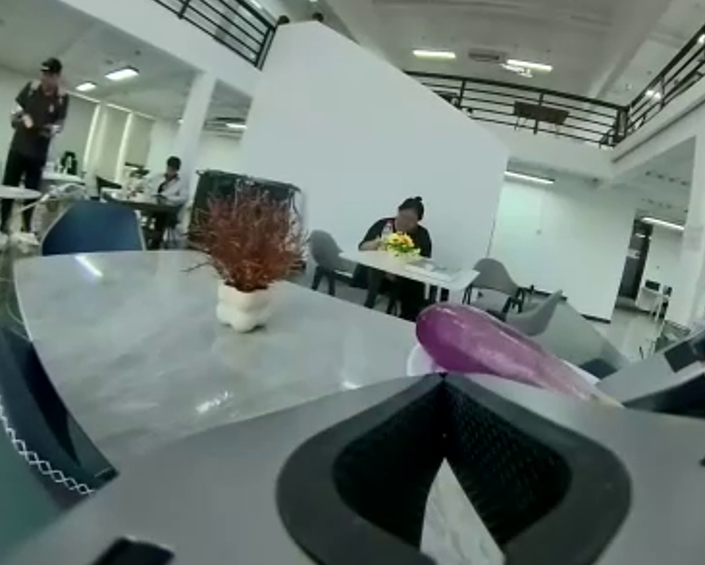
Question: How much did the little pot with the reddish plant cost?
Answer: The photo can't tell me that.

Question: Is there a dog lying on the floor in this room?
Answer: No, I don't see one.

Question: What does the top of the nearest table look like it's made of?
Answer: Polished stone, perhaps marble.

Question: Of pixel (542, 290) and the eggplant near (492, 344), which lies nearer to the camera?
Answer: the eggplant near (492, 344)

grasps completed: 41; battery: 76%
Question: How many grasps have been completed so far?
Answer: 41 grasps.

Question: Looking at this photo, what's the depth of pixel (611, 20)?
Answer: about 2.70 m

